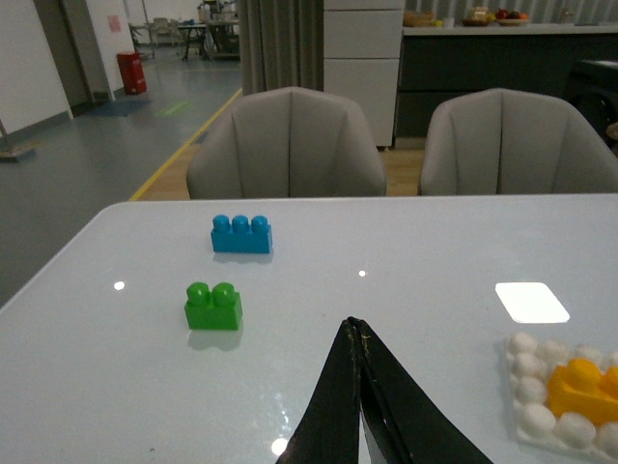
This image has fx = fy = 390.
[request] For a two-finger grasp, how wide is the blue brick near <237, 237>?
a) 21.9 cm b) 11.7 cm c) 6.3 cm d) 3.4 cm
[reply] c
